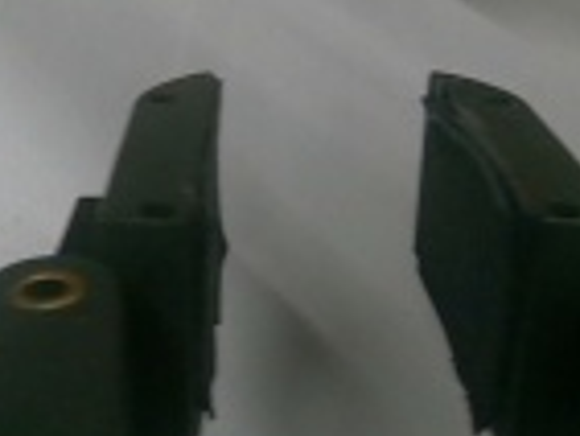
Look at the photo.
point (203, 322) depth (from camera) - 0.080 m
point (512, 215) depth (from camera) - 0.078 m
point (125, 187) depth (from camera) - 0.081 m
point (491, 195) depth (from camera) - 0.082 m
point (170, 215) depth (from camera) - 0.077 m
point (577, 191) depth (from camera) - 0.080 m
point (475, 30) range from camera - 0.162 m
